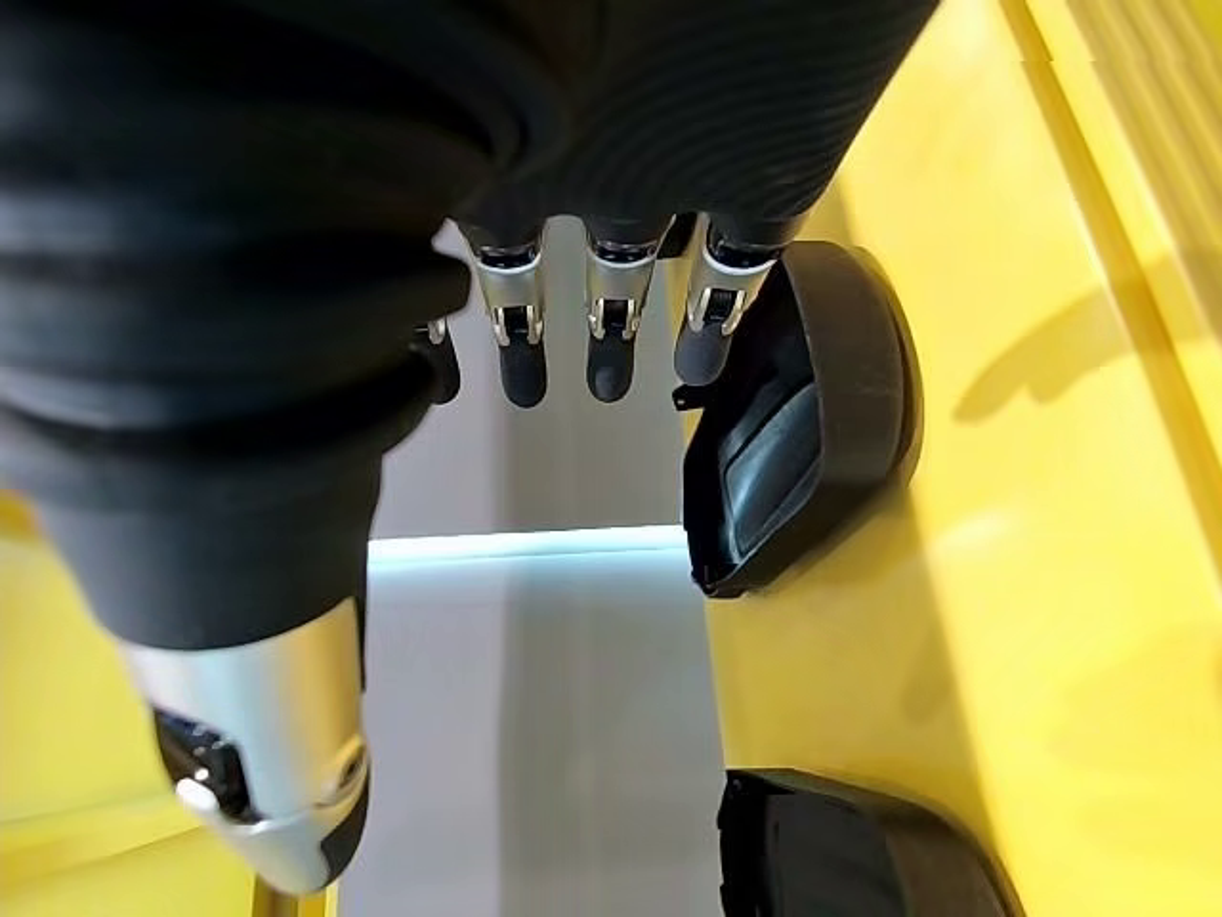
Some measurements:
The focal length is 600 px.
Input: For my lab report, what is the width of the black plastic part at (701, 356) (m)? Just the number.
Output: 0.013
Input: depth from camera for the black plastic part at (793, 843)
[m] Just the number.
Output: 0.326
